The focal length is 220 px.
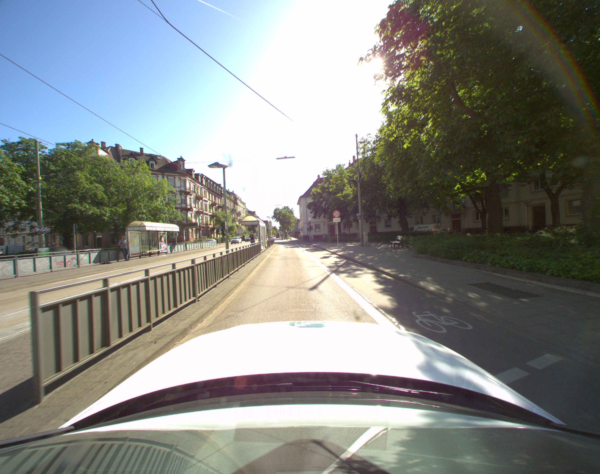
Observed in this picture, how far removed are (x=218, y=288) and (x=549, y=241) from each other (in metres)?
11.1

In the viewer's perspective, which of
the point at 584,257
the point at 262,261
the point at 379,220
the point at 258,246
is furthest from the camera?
the point at 379,220

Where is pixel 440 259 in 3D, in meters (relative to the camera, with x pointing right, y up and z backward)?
(5.45, -0.93, -8.96)

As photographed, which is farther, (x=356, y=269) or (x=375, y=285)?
(x=356, y=269)

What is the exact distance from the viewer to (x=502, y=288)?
5272 mm

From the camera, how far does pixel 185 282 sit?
4.48 m

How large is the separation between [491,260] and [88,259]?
19.6 m

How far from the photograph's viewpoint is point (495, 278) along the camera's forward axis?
19.9ft

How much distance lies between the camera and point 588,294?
443 centimetres

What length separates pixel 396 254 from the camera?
11.7m

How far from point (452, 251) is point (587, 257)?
3378 millimetres

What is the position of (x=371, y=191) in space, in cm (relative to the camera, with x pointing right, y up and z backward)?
(655, 420, -2173)

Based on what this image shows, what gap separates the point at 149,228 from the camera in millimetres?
17148

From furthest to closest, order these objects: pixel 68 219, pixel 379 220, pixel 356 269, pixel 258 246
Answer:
pixel 379 220
pixel 68 219
pixel 258 246
pixel 356 269

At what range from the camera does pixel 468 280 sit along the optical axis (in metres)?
6.09

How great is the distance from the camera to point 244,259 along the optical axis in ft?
34.3

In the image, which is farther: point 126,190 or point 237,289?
point 126,190

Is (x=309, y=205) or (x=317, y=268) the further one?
(x=309, y=205)

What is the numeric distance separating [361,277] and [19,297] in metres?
10.3

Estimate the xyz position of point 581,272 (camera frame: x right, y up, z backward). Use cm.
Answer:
(594, -79, -481)

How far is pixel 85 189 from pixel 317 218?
39.3 meters

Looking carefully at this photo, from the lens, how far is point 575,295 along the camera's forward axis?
4.46 metres

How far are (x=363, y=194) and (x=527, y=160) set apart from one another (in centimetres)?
1785
